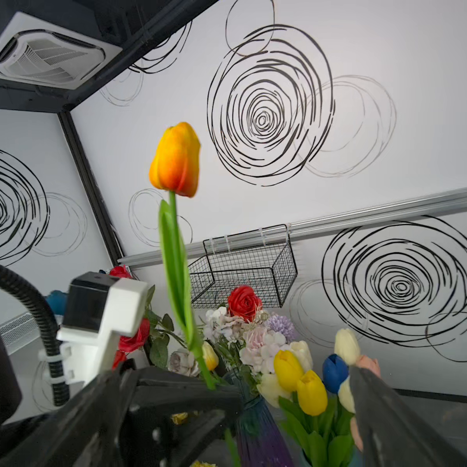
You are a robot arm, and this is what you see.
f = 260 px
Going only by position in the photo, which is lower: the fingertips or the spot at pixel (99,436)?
the spot at pixel (99,436)
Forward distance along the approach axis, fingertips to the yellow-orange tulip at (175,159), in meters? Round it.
0.10 metres
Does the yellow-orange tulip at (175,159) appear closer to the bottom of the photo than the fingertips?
no
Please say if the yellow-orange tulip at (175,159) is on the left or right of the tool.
left
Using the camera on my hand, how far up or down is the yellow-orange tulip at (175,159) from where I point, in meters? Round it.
up by 0.05 metres
